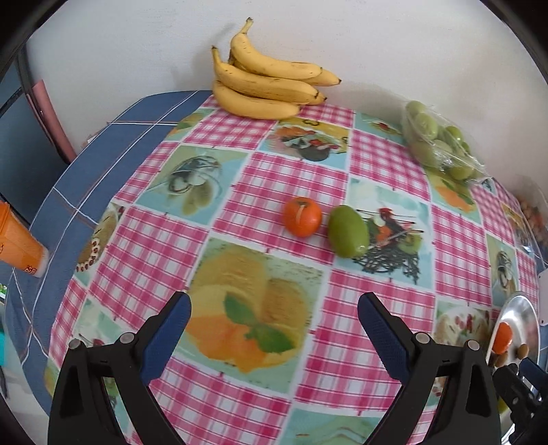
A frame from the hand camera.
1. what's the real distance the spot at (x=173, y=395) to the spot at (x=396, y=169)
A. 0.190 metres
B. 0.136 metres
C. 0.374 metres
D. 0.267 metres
C
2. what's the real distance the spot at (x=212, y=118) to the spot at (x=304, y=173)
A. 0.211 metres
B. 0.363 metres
A
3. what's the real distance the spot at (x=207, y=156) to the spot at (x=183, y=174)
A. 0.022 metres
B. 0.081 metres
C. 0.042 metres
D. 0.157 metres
C
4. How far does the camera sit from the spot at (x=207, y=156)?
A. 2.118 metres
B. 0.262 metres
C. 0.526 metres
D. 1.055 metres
B
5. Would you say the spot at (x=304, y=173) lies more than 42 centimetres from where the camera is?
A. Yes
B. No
B
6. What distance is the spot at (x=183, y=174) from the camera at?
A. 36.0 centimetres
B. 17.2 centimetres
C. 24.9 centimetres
C
